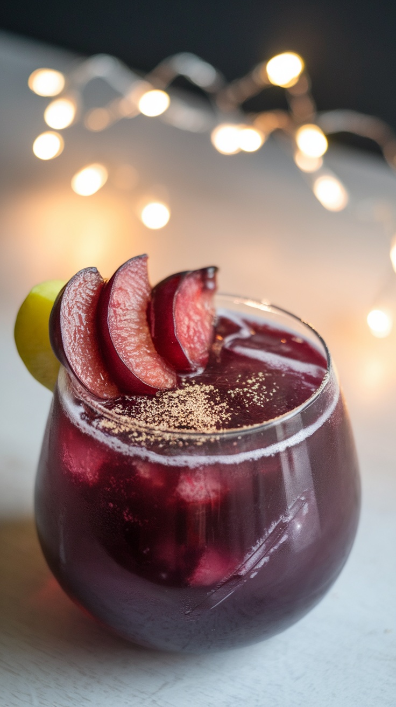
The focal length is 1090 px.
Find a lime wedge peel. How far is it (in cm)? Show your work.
Pixel: (38, 332)
Endpoints: (38, 380), (41, 283)
Size in pixels = √((41 − 38)² + (380 − 283)²) = 97 px
True size ≈ 3.2 cm
Distance from the camera = focal length × true size ÷ size in pixels = 1090 × 3.2 ÷ 97 = 36.0 cm
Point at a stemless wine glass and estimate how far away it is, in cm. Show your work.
Pixel: (199, 512)
Endpoints: (41, 538), (357, 487)
Size in pixels = √((357 − 41)² + (538 − 487)²) = 320 px
True size ≈ 9.2 cm
Distance from the camera = focal length × true size ÷ size in pixels = 1090 × 9.2 ÷ 320 = 31.3 cm
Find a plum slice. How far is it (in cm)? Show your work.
Pixel: (131, 331)
Endpoints: (121, 265), (142, 394)
Size in pixels = √((142 − 121)² + (394 − 265)²) = 131 px
True size ≈ 4.0 cm
Distance from the camera = focal length × true size ÷ size in pixels = 1090 × 4.0 ÷ 131 = 33.3 cm
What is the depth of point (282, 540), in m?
0.314
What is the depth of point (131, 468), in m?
0.308
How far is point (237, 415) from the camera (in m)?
0.325
